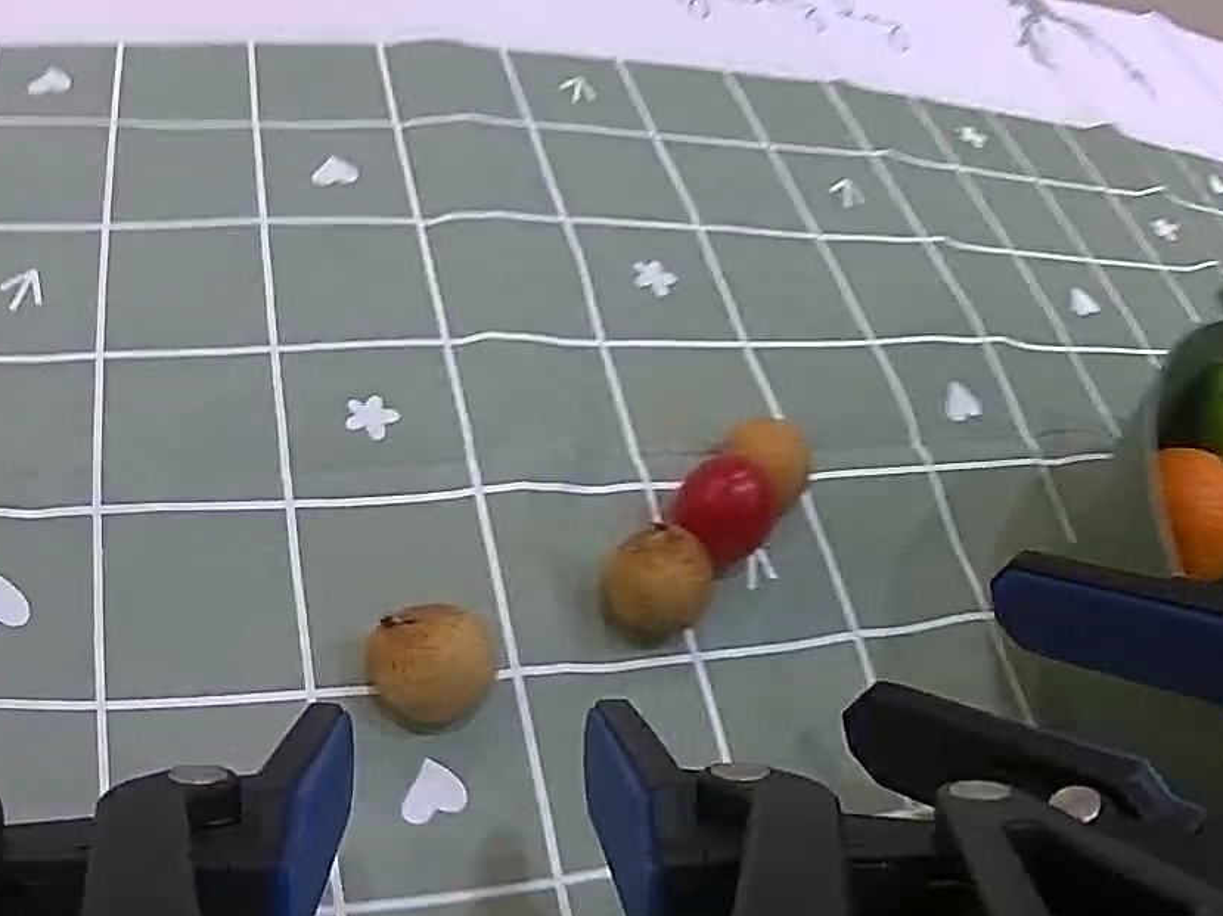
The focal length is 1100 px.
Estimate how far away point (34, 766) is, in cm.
21.8
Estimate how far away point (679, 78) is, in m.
0.409
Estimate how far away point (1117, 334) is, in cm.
37.7
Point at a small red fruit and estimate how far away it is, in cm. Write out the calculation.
Location: (729, 496)
Endpoints: (691, 471), (763, 540)
Span in the image = sqrt((763 - 691)^2 + (540 - 471)^2) = 100 px
Actual span: about 2.5 cm
Depth = focal length * actual span / span in the image = 1100 * 2.5 / 100 = 27.5 cm
